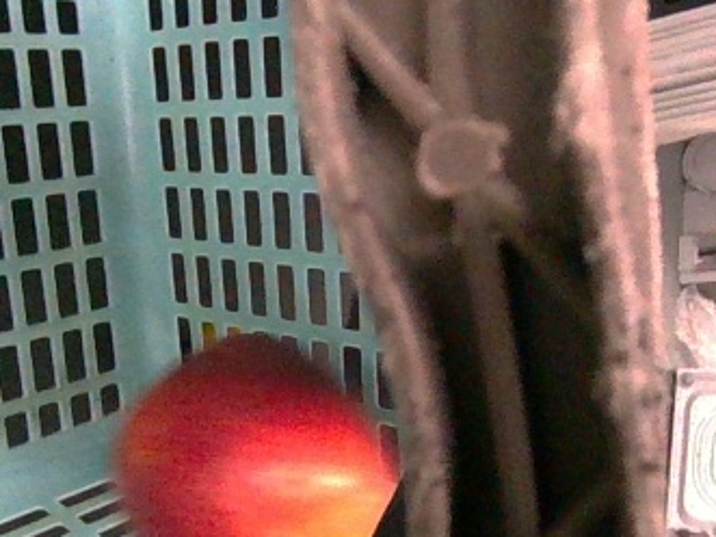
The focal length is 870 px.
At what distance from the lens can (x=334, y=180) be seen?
7.3 cm

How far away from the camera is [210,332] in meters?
0.331

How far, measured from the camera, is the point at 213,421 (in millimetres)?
245

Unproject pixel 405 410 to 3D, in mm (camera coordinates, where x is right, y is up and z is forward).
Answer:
(4, -12, 73)

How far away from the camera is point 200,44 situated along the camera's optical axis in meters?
0.305

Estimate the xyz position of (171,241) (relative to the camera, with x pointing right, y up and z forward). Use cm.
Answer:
(-7.1, 1.0, 33.4)

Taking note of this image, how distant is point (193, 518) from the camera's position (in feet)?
0.793

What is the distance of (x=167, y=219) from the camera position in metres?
0.332

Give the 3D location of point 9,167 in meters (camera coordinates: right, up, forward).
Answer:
(-0.123, 0.035, 0.310)

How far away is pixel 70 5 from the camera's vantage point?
1.040ft

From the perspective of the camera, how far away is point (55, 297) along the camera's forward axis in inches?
12.95

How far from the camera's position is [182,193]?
32.5 centimetres
